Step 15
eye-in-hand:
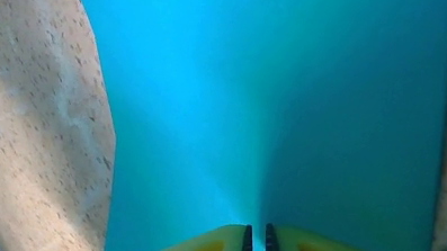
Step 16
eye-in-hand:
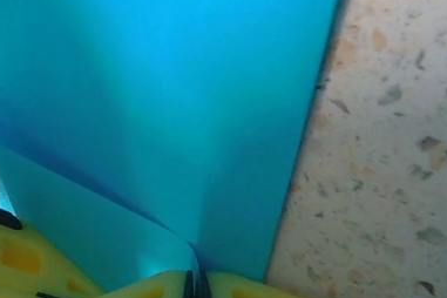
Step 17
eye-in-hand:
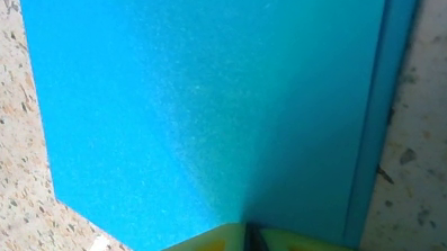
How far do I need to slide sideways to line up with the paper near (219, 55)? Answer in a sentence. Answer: Laterally, the paper near (219, 55) lies away from the gripper tips by 0.008 m to the left.
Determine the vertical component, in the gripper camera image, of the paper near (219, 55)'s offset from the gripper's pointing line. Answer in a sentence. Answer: Viewed through the wrist-mounted camera, the paper near (219, 55) is displaced vertically from the gripper's boresight by 0.042 m up.
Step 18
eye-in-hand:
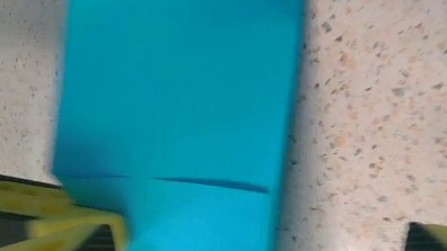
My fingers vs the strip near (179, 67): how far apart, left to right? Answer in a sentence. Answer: The lateral offset of the strip near (179, 67) from the gripper fingertips is 0.033 m to the left.
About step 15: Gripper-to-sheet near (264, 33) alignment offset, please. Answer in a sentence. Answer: Along its own axes, the gripper should go toward the sheet near (264, 33) by 0.000 m to the right and 0.046 m up.
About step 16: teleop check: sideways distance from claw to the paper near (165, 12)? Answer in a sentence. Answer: Lining my fingers up with the paper near (165, 12) takes a sideways move of 0.006 m to the left.
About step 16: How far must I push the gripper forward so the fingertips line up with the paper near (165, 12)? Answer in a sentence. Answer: Depth-wise, along the approach, the paper near (165, 12) lies in front of the fingers by 0.014 m.
